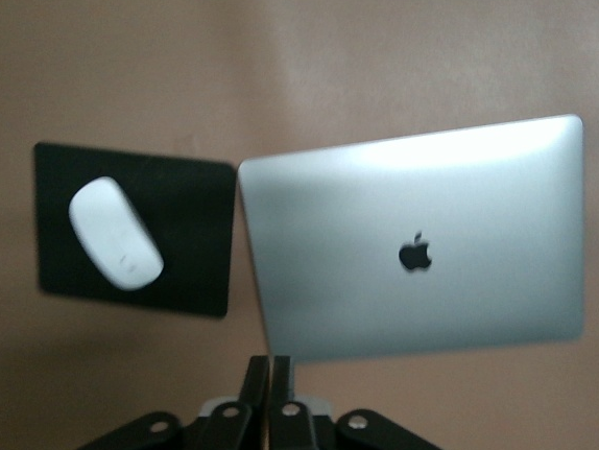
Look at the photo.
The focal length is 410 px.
* **the surface at [1, 397]–the surface at [548, 62] distance:** 65.9 cm
* **real distance the surface at [15, 129] to the surface at [513, 437]:** 59.2 cm
* **the surface at [271, 173] camera distance:** 37.4 cm
* **the surface at [218, 144] → the surface at [271, 173] length:** 5.8 cm
* **the surface at [548, 62] camera depth:** 34.0 cm
* **measured depth of the surface at [218, 144]:** 37.8 cm
* **deeper object, the surface at [439, 333] vs the surface at [1, 397]:** the surface at [1, 397]
